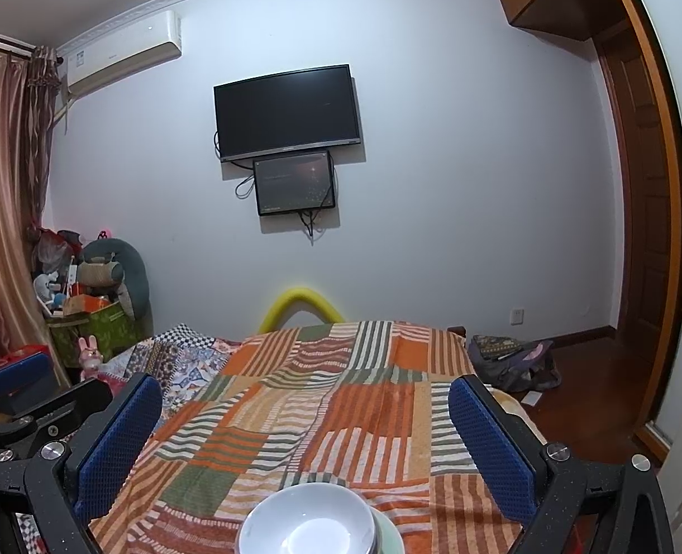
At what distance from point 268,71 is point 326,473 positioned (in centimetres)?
188.5

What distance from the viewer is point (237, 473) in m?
0.48

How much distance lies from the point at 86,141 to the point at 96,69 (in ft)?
1.62

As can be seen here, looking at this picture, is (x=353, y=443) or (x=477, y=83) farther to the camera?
(x=477, y=83)

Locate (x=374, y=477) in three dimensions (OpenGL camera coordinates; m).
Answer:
(0.056, -0.292, -0.446)

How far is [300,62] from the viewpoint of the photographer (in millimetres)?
1621

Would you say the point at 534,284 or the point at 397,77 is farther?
the point at 534,284

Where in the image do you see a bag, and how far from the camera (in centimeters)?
(514, 359), 151.5 centimeters

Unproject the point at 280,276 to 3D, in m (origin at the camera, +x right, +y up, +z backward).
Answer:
(-0.324, 0.002, -1.843)

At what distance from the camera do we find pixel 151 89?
5.368 feet

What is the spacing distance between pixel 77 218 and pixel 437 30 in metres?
2.54

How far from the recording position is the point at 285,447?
21.47 inches

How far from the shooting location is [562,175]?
5.642 feet

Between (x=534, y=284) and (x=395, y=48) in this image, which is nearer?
(x=395, y=48)

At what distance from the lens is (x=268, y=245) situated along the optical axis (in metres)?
1.81

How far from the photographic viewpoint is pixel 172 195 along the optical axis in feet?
5.77

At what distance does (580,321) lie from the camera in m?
1.90

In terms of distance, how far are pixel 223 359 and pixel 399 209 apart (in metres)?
1.16
